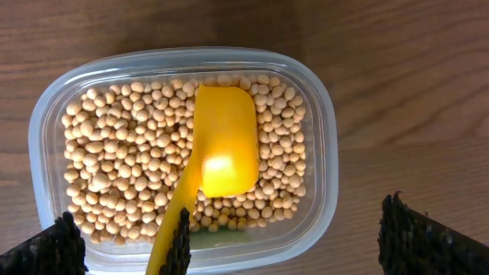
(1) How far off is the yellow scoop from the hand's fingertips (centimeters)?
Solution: 5.8
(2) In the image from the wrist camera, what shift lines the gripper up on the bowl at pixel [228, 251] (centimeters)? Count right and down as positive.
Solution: +0.3, +5.9
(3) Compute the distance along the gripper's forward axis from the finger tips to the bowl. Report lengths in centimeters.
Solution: 5.2
